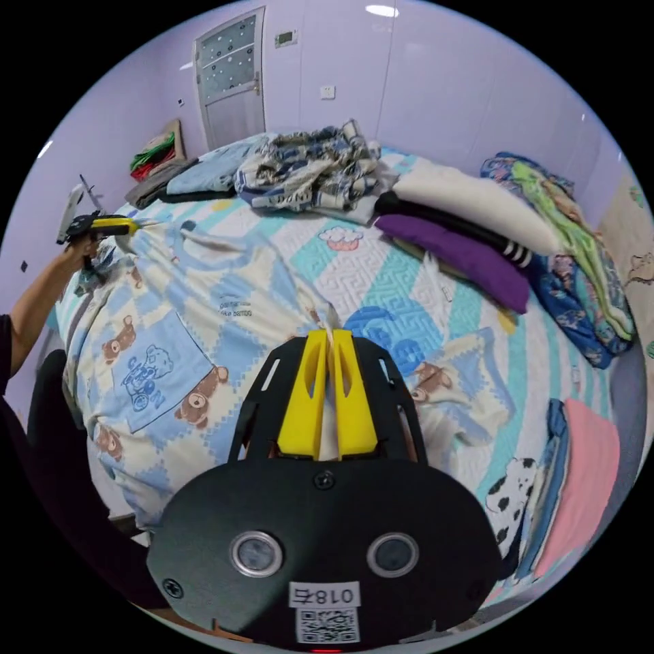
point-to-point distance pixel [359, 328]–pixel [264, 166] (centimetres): 41.3
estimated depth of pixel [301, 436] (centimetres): 6.2
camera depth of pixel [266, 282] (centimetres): 26.0
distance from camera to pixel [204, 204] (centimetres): 38.2
